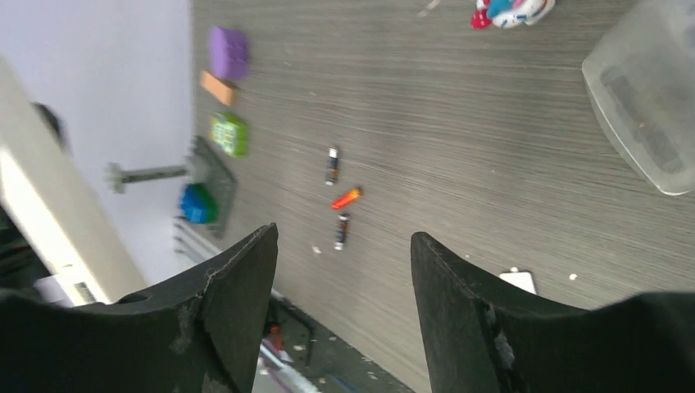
the purple studded toy brick width ... 52 mm
the tan rectangular block camera depth ... 516 mm
measured depth of the purple studded toy brick ... 448 mm
